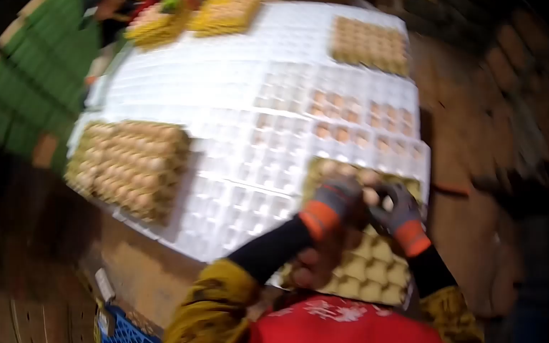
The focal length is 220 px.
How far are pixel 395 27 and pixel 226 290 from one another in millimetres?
1116

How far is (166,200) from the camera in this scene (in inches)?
22.75

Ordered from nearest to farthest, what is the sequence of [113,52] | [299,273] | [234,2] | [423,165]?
[299,273] < [423,165] < [234,2] < [113,52]

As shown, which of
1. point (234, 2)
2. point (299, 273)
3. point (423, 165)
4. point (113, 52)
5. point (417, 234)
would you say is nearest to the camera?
point (417, 234)

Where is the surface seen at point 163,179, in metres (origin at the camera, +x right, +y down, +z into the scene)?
(-0.299, 0.021, 0.540)

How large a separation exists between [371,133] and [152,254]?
5.871 feet

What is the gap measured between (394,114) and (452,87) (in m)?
1.851

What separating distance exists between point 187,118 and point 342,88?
54.5 cm

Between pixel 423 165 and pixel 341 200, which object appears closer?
pixel 341 200

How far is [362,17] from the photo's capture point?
78.9cm

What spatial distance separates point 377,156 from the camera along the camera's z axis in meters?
0.600

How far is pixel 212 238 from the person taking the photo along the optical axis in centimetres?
58.6

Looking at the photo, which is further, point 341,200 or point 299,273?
point 299,273

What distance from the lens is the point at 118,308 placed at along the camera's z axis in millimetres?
1422

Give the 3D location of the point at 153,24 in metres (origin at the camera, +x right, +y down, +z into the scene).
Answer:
(-0.674, -0.804, 0.873)

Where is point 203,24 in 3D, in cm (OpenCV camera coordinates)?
(-35.8, -73.1, 87.4)

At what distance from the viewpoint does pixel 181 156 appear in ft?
2.012

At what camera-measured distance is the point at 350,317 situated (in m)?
0.256

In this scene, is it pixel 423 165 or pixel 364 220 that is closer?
pixel 364 220

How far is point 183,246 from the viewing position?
0.585m

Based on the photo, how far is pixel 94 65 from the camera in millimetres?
929

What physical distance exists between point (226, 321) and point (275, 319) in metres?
0.067

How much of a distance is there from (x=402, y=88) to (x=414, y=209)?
1.672 feet
